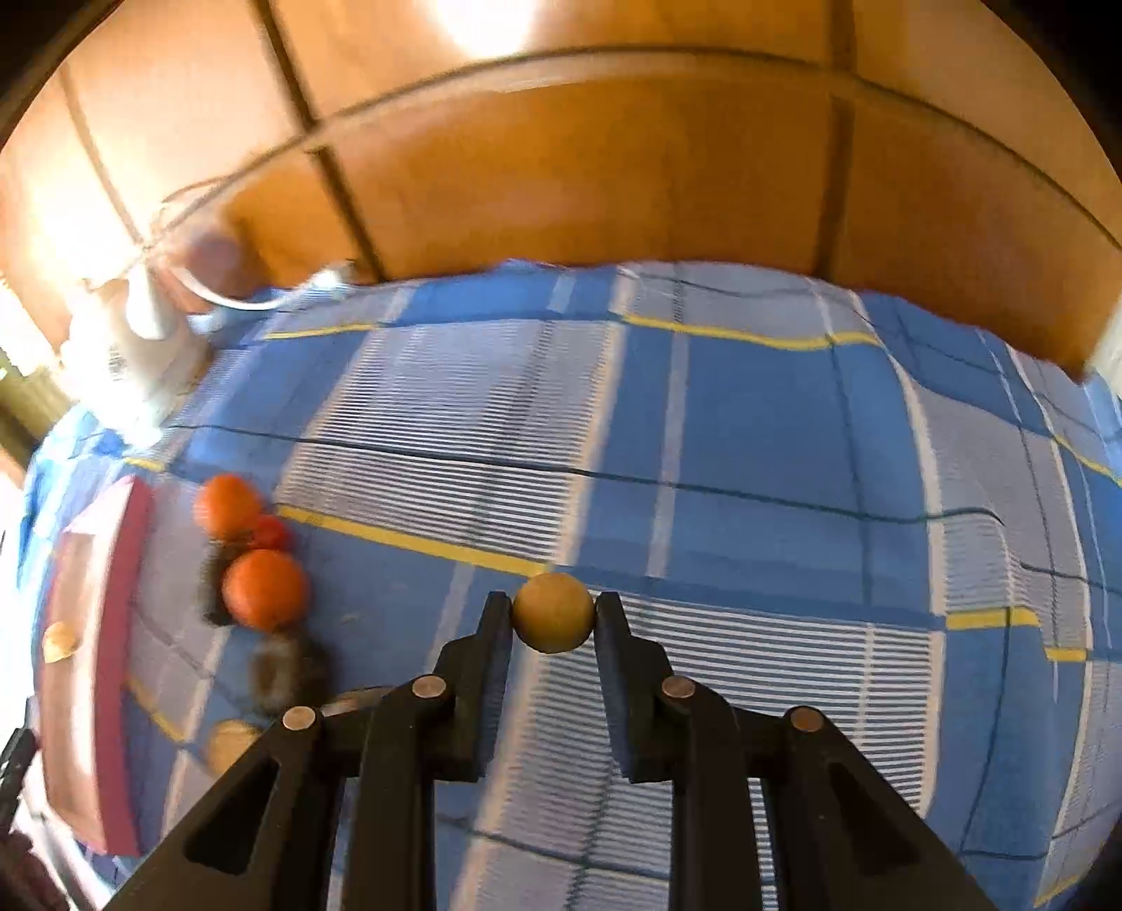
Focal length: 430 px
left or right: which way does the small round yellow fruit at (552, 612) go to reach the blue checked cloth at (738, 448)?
right
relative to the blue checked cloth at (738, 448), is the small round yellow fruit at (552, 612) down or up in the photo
down
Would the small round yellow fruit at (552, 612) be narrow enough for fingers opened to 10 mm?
no
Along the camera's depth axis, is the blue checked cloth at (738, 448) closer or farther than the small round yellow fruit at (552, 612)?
farther
